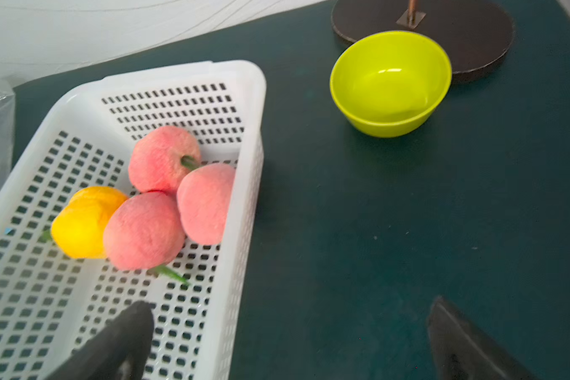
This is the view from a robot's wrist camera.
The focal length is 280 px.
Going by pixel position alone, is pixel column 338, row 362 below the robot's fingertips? Yes
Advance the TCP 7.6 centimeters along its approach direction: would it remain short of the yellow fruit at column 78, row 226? Yes
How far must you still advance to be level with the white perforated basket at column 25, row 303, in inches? 5 inches
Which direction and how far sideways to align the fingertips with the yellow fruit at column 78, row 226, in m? 0.20 meters left
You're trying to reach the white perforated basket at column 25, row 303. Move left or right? Left
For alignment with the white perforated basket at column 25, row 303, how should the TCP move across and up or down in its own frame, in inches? 10 inches left; 6 inches down
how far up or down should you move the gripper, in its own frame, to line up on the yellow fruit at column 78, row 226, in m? 0.09 meters down
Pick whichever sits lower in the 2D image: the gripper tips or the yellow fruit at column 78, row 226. The gripper tips
